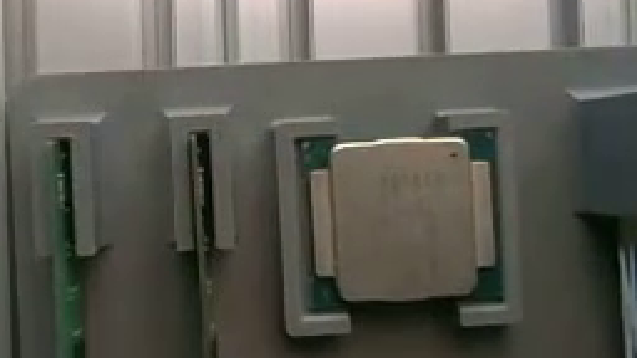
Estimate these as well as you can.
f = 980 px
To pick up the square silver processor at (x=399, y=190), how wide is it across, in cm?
About 3.8 cm, judging by the image.

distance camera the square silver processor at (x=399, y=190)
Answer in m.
That's 0.263 m.

